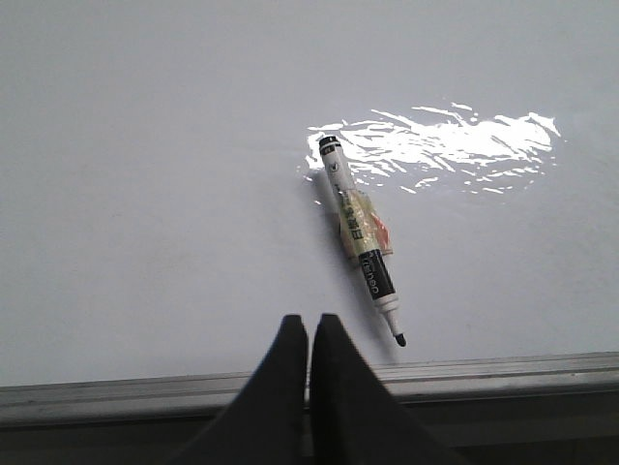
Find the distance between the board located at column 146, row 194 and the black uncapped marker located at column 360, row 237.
145 millimeters.

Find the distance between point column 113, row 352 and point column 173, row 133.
149 millimeters.

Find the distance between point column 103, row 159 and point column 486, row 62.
292 millimeters.

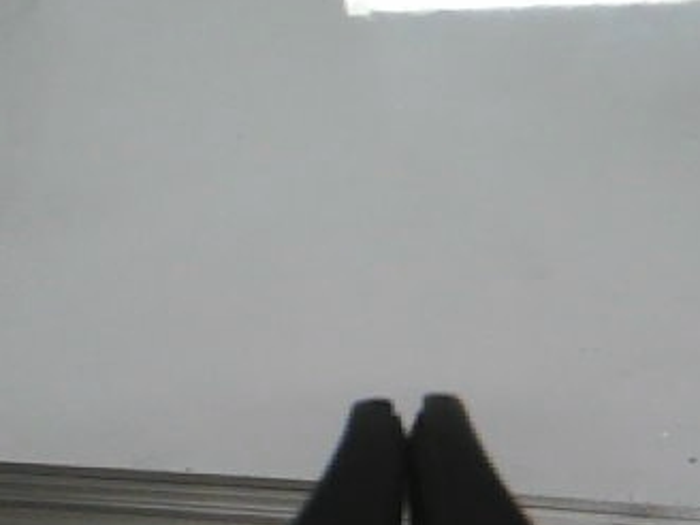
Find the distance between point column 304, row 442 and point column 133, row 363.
51 millimeters.

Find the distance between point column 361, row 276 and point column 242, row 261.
33 millimeters.

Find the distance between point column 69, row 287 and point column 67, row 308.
6 millimeters.

